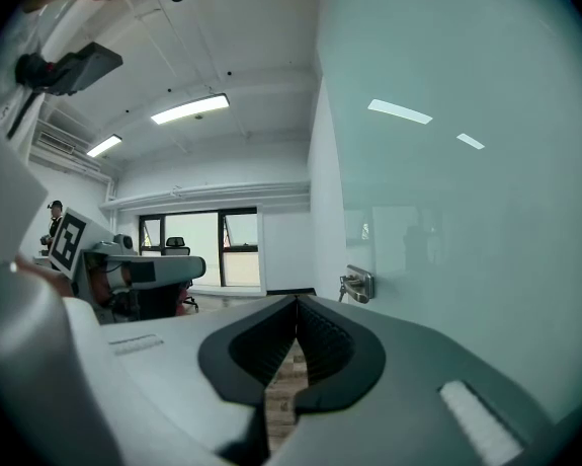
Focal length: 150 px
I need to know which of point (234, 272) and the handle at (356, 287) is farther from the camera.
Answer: point (234, 272)
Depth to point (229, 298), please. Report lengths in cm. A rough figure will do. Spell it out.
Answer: two hundred sixty centimetres
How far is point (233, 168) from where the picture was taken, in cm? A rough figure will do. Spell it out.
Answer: two hundred sixty-one centimetres
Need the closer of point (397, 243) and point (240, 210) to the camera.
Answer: point (397, 243)
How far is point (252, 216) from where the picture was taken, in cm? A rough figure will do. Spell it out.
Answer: two hundred ninety-four centimetres
